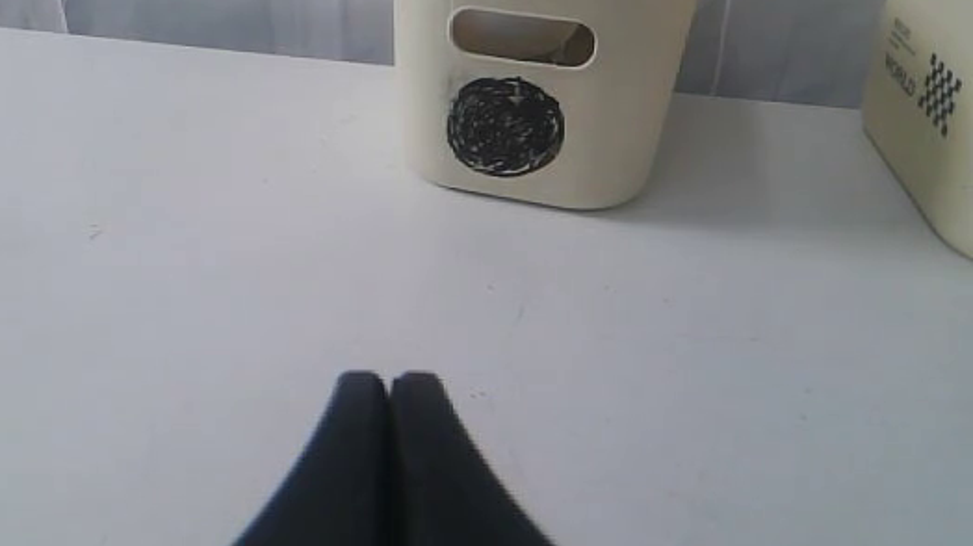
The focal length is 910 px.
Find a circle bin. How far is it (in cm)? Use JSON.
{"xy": [550, 69], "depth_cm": 48.5}
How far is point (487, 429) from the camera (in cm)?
37.3
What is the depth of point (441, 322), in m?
0.438
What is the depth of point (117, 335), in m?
0.422
